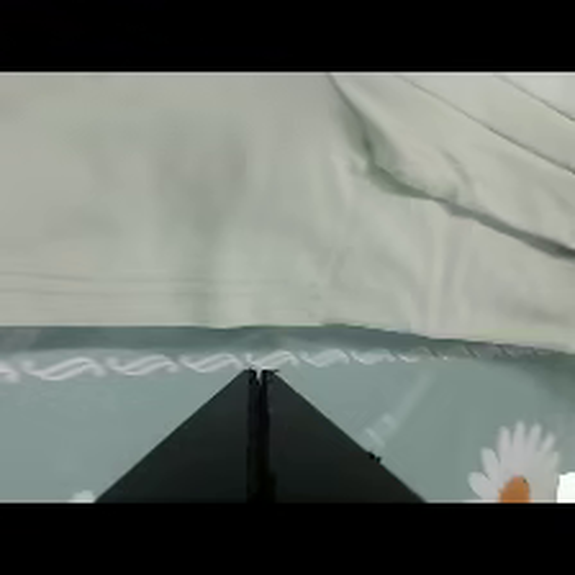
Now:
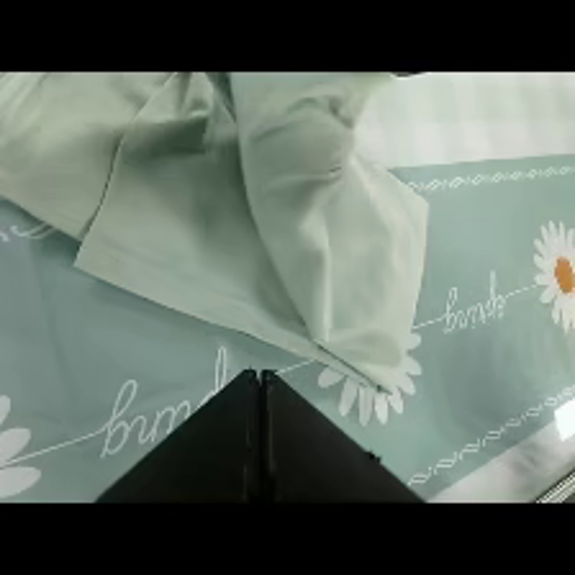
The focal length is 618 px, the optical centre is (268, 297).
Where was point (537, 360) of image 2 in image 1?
out of view
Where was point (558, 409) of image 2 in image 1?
out of view
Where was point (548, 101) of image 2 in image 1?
out of view
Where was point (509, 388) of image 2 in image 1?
out of view
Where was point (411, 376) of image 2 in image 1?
out of view
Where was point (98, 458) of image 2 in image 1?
out of view
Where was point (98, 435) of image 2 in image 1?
out of view
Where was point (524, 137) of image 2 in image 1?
out of view
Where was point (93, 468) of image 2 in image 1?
out of view
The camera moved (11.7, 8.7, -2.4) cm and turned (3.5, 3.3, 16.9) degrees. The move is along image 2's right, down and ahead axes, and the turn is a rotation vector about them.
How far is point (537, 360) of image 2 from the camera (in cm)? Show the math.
Same point in image 1: out of view, so can't triangulate
Estimated depth ≈ 60.2 cm
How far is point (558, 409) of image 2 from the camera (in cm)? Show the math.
Same point in image 1: out of view, so can't triangulate
Estimated depth ≈ 61.0 cm
